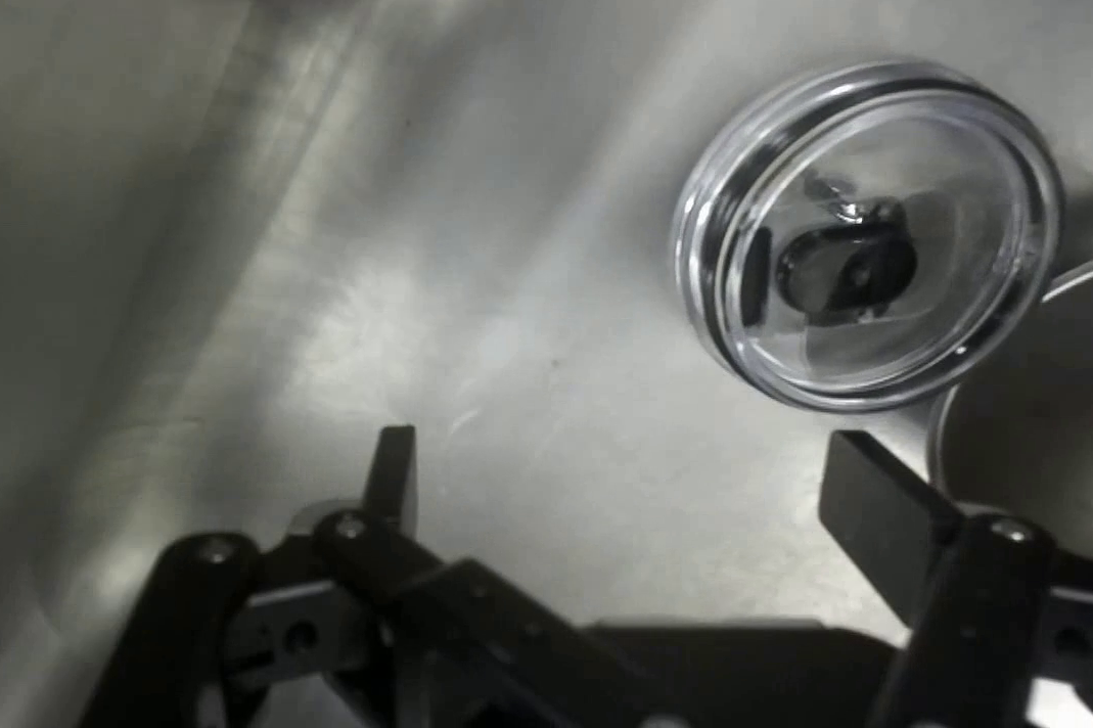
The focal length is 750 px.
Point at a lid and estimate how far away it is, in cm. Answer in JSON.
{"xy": [869, 225], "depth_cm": 17.7}
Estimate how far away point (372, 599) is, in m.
0.099
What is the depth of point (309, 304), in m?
0.199
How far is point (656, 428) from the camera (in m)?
0.219
